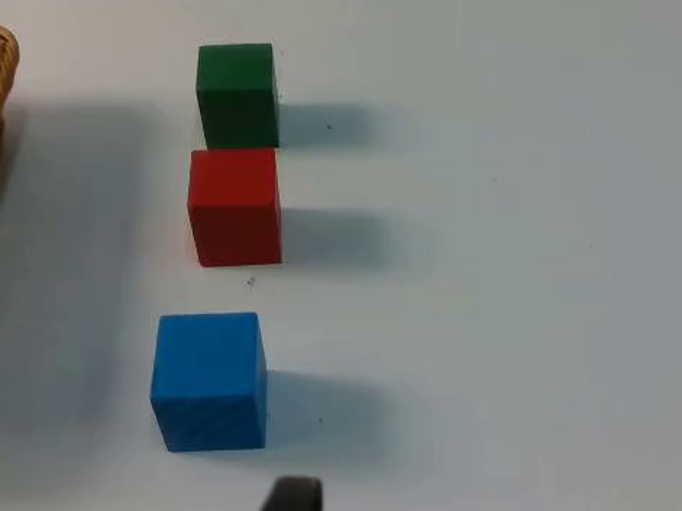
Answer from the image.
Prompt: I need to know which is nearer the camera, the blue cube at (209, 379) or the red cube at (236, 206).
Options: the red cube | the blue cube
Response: the blue cube

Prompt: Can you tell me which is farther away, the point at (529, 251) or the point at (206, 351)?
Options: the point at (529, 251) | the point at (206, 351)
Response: the point at (529, 251)

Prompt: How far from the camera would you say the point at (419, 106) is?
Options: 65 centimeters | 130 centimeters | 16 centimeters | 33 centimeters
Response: 65 centimeters

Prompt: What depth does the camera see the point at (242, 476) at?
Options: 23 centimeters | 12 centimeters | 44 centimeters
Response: 44 centimeters

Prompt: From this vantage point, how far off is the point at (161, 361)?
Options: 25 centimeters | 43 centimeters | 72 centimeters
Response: 43 centimeters

